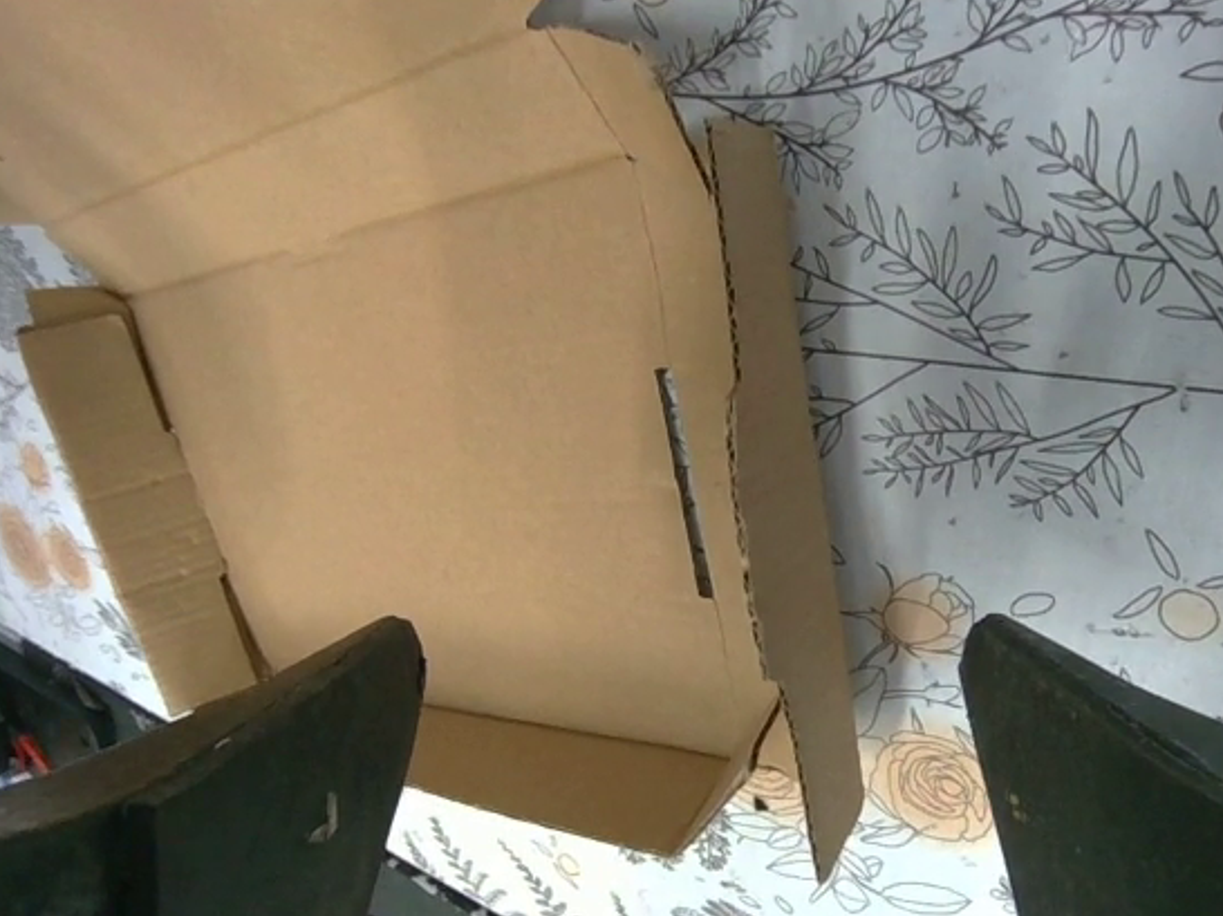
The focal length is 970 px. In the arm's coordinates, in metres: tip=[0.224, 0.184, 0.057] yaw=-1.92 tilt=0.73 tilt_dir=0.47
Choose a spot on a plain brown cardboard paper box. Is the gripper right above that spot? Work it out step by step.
Plain brown cardboard paper box: at (375, 184)
Spot straight below the gripper: (792, 555)
Offset right in the image ≈ -0.114 m
Offset up in the image ≈ 0.059 m
Image right, in the arm's axes = (cos(yaw), sin(yaw)) = (cos(-1.92), sin(-1.92)) = (-0.342, -0.940)
Image up, in the arm's axes = (-sin(yaw), cos(yaw)) = (0.940, -0.342)
Move = offset right × image right + offset up × image up = -0.114 × (-0.342, -0.940) + 0.059 × (0.940, -0.342) = (0.094, 0.087) m
Target = tip + move = (0.224, 0.184) + (0.094, 0.087) = (0.318, 0.271) m
Distance to move = √(0.094² + 0.087²) = 0.128 m
Lined up (within 0.02 m)? 0.128 ≥ 0.02, so no
